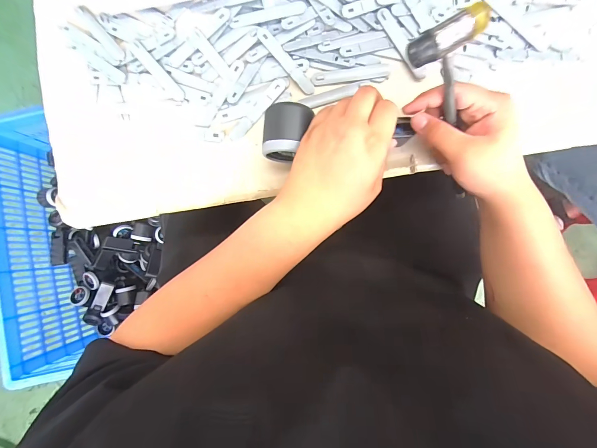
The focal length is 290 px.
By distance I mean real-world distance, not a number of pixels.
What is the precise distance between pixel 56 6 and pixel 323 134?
1.257ft

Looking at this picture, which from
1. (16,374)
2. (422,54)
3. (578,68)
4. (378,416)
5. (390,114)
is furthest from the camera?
(16,374)

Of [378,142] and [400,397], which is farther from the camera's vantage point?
[378,142]

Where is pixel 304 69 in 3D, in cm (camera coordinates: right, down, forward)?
(0.7, -18.8, 35.4)

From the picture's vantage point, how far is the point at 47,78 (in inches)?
14.02

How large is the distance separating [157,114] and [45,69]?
0.476 ft

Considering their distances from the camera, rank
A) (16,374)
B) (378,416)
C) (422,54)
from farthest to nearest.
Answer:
(16,374), (422,54), (378,416)

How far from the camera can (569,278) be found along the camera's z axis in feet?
0.98

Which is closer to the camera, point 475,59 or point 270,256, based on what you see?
point 270,256

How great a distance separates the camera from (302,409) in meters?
0.19

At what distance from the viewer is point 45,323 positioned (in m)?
0.80

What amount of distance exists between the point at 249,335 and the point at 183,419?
90 mm

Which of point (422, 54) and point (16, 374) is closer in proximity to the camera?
point (422, 54)

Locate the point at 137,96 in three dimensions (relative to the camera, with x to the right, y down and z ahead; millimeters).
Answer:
(-200, -159, 363)

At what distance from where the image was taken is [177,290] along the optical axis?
304 mm

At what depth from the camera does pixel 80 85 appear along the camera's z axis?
1.182 feet

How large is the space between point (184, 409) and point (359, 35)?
16.06 inches

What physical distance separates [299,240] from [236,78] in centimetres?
22.4

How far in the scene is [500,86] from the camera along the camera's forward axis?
1.121 ft

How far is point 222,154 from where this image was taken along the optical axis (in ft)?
1.17

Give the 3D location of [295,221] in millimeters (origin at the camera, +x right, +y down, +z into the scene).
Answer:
(-3, -3, 266)

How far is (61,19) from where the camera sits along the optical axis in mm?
360

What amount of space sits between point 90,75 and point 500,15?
49.8 centimetres
